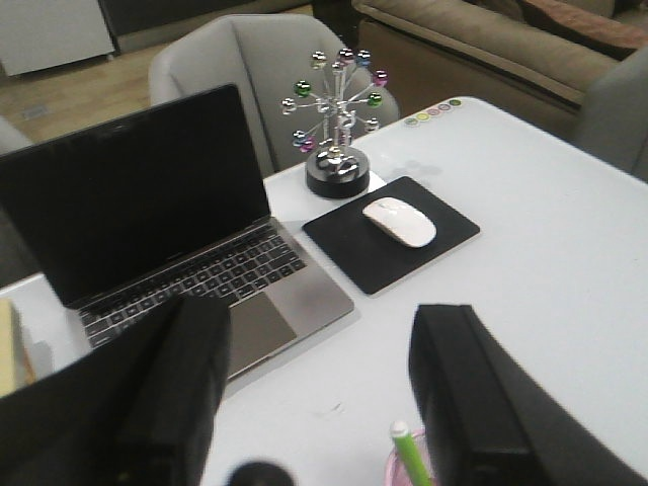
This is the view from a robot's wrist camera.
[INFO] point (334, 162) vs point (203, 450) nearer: point (203, 450)
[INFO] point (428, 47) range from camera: 153.4 cm
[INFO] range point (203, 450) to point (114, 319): 57.7 cm
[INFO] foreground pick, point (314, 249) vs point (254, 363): point (254, 363)
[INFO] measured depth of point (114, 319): 61.2 cm
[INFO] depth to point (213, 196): 67.3 cm
